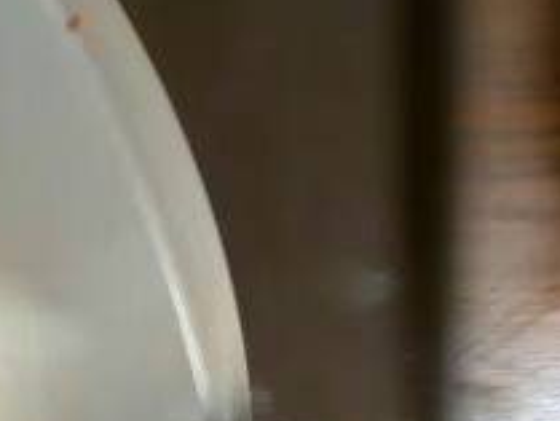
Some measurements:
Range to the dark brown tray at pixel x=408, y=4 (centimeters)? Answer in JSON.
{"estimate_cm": 20.3}
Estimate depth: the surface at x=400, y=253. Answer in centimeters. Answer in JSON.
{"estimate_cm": 21.6}
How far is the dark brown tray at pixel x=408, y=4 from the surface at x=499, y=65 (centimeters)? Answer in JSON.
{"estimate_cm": 2.7}
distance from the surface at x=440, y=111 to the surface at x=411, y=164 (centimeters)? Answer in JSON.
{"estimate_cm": 1.5}
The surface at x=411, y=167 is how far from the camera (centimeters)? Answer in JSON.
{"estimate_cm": 21.2}
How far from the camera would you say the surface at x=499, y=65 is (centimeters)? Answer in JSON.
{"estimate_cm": 21.0}
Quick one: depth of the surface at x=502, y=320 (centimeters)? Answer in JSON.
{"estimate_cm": 22.4}
